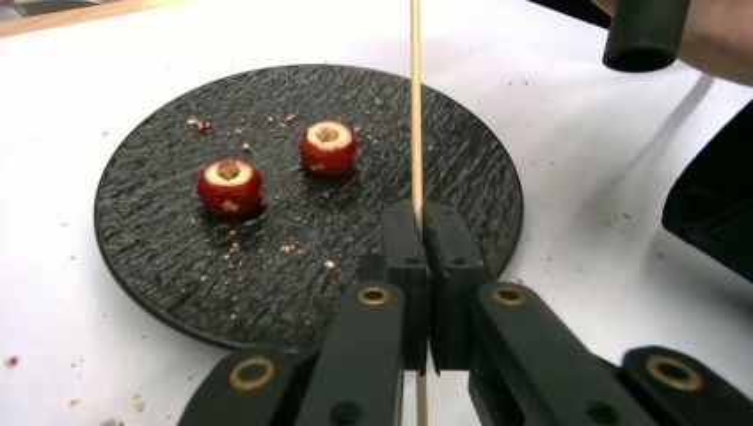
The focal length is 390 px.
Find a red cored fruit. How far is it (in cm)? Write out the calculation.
Position in the image: (228, 189)
Edges: (198, 188), (261, 188)
Size in the image = 261 − 198 = 63 px
Real size ≈ 2.9 cm
Depth = focal length × real size / size in the image = 390 × 2.9 / 63 = 18.0 cm
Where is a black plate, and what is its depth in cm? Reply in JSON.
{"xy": [228, 277], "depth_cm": 15.9}
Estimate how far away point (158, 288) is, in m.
0.147
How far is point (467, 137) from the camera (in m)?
0.233
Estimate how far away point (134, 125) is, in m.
0.245
